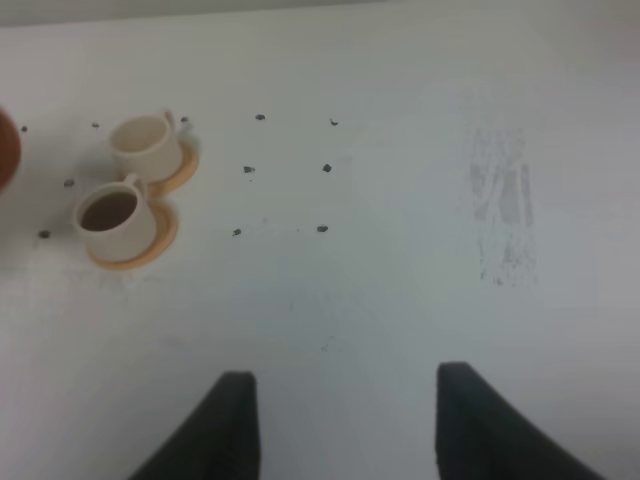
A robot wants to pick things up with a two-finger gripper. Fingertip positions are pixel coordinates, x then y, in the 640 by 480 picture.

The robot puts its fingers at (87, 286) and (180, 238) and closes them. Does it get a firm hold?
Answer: No

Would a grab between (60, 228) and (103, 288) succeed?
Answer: No

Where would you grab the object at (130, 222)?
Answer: [[76, 253], [166, 212]]

